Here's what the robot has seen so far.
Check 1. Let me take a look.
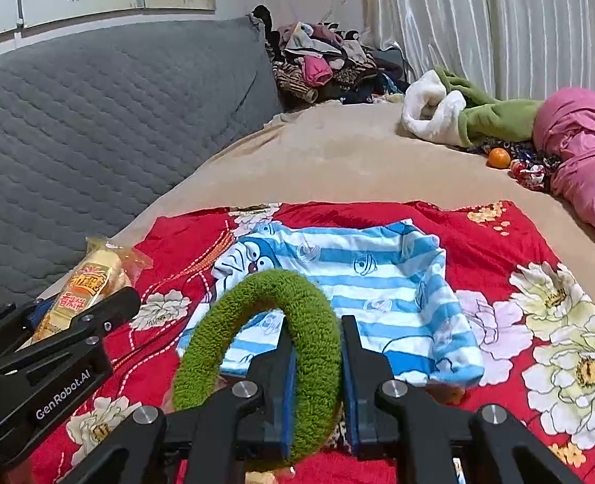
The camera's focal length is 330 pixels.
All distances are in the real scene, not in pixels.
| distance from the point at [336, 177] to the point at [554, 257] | 54.4 centimetres |
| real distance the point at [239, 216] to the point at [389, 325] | 42.2 centimetres |
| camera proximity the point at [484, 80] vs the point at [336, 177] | the point at [336, 177] |
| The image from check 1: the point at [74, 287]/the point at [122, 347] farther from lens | the point at [122, 347] |
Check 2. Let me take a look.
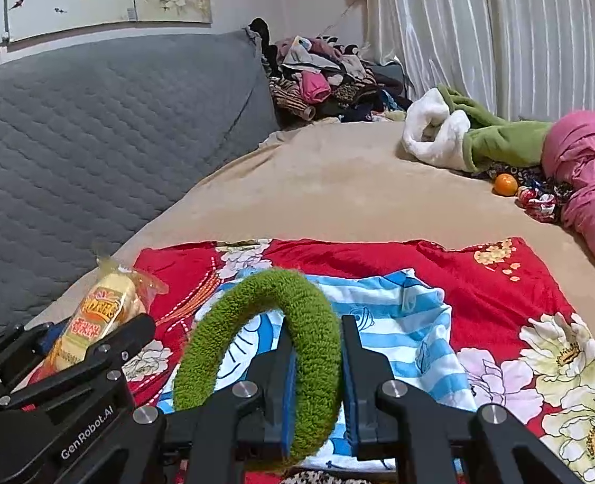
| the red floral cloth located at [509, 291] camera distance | 38.6 centimetres |
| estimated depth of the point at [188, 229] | 77.2 centimetres |
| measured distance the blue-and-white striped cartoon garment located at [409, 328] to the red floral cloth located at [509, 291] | 16.2 centimetres |
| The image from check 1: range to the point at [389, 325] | 38.2 centimetres |
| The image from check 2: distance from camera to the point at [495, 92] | 195.3 centimetres |
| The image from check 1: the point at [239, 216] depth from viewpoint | 69.2 centimetres |
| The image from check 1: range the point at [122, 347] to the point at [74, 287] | 28.9 centimetres |
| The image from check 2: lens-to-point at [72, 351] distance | 14.4 centimetres |
